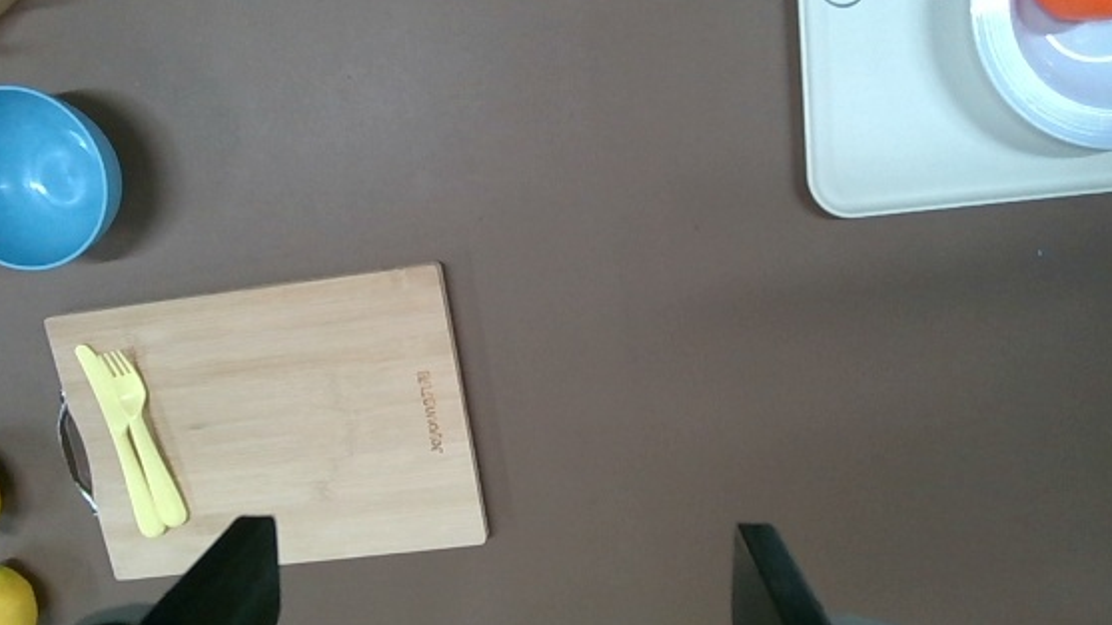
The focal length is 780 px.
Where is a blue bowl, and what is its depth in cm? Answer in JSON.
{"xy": [26, 180], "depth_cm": 59.9}
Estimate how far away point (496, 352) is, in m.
0.624
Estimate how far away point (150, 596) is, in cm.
67.9
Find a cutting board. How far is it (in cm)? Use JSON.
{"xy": [306, 406], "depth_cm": 62.7}
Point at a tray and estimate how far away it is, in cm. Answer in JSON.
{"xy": [911, 130], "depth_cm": 57.5}
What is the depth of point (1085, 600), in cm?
63.9
